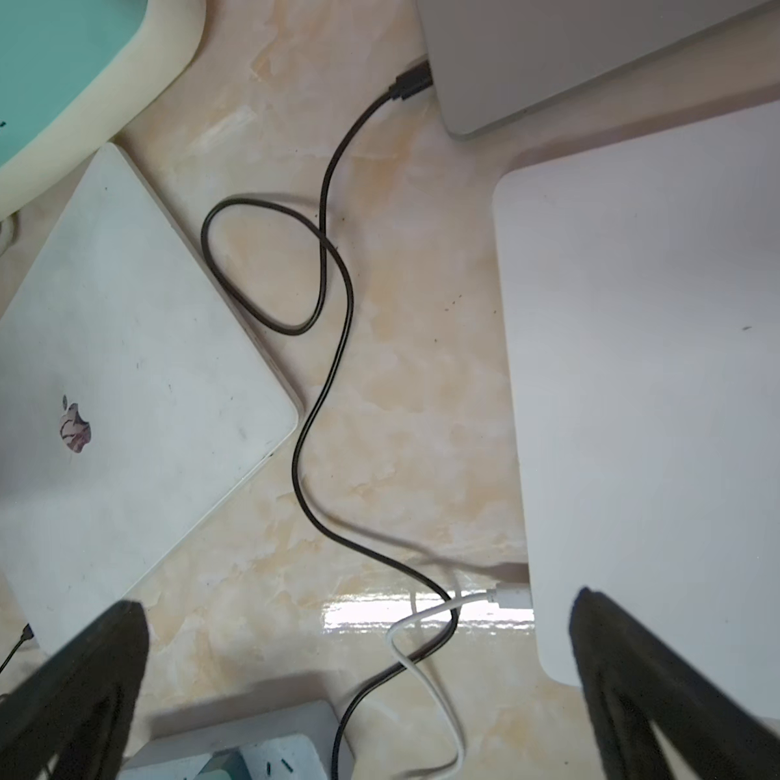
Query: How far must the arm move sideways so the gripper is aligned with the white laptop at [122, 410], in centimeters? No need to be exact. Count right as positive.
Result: -16
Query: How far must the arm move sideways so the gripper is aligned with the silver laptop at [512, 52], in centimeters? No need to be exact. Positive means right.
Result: 7
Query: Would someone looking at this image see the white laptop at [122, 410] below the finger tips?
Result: no
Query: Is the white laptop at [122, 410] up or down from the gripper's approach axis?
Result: down
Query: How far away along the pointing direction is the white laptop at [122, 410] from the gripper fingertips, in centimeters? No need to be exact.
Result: 19
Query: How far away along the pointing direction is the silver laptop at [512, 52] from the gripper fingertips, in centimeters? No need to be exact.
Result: 17
